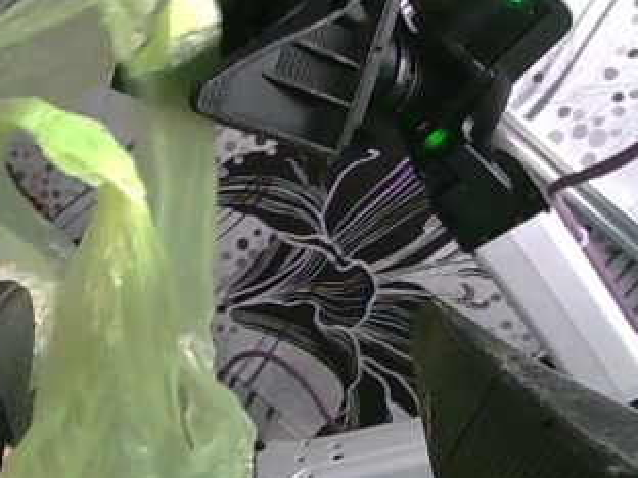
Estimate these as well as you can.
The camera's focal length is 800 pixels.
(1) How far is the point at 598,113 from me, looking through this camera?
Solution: ~81.1 centimeters
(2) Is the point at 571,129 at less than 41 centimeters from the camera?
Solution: No
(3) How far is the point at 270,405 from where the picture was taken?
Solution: ~101.3 centimeters
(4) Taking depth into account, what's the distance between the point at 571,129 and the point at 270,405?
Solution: ~48.8 centimeters
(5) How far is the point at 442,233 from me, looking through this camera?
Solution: ~89.2 centimeters
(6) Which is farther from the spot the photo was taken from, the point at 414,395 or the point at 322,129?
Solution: The point at 414,395
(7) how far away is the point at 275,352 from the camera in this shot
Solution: ~98.6 centimeters
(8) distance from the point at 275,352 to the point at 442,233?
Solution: ~25.7 centimeters
